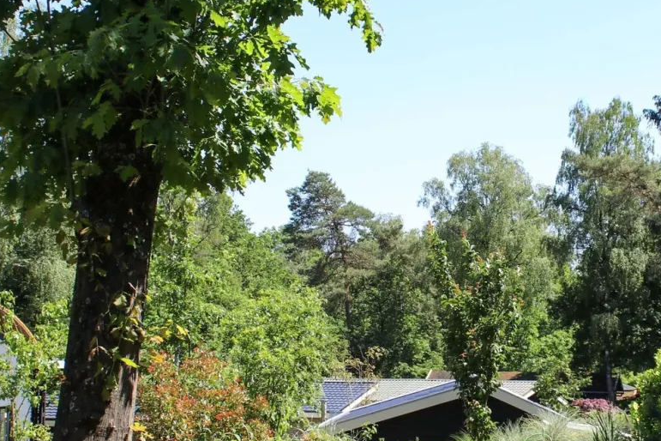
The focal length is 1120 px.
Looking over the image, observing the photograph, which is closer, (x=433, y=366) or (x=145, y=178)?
(x=145, y=178)

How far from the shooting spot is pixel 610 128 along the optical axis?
4594 cm

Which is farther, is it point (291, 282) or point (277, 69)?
point (291, 282)

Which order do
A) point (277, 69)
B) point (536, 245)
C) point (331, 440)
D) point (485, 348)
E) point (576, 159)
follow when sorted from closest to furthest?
point (277, 69), point (331, 440), point (485, 348), point (576, 159), point (536, 245)

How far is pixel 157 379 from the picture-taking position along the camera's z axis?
17408 millimetres

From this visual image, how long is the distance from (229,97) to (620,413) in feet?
63.3

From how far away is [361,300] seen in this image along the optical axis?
56608mm

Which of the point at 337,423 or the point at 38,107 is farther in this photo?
the point at 337,423

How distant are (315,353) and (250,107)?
13.2 m

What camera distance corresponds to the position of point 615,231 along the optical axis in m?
42.9

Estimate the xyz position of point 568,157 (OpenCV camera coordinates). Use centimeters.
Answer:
(947, -251, 4386)

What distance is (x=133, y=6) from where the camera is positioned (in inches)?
366

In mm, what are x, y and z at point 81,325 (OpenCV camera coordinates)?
(-2117, 901, 9841)

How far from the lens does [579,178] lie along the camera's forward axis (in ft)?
145

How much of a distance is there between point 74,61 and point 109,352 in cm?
249

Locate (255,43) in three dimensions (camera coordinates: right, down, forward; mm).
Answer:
(-626, -1504, 9612)

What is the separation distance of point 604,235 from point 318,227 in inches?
887

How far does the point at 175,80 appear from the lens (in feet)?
30.7

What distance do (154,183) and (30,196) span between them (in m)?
1.13

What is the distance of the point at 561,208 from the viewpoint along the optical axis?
45.1m

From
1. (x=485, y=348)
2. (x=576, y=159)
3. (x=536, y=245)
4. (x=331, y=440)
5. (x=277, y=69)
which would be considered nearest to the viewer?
(x=277, y=69)

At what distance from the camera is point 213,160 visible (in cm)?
1018

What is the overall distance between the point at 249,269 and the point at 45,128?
3384 cm
